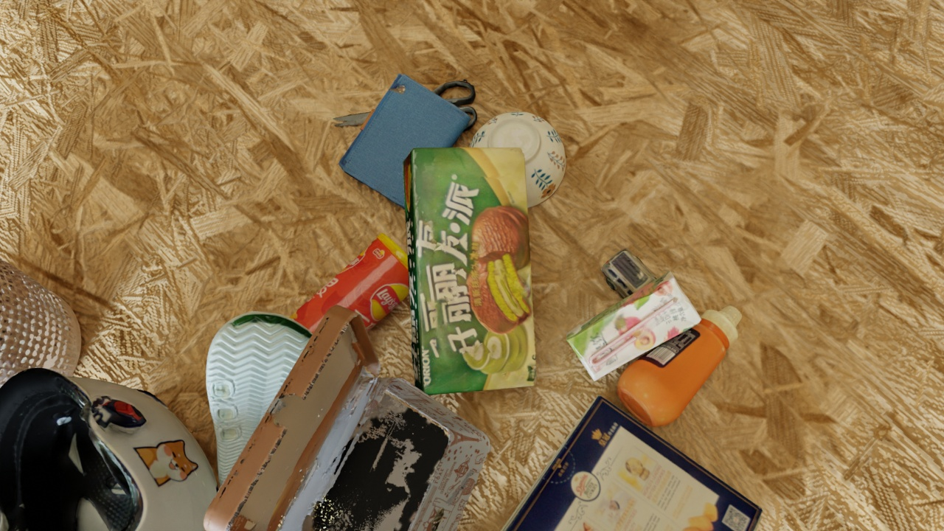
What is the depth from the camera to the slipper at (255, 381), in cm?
63.2
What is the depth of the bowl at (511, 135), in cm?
75.3
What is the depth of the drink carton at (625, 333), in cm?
67.0
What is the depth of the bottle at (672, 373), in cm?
67.0
